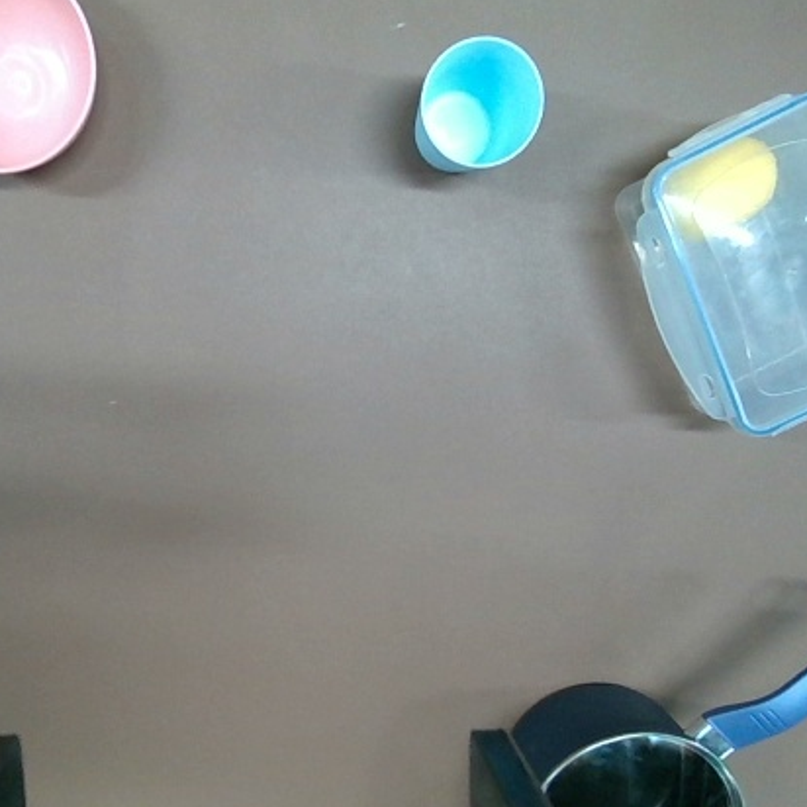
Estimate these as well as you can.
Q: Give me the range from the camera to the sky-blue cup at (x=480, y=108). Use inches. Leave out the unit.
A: 21
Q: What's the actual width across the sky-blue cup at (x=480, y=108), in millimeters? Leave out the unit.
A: 82
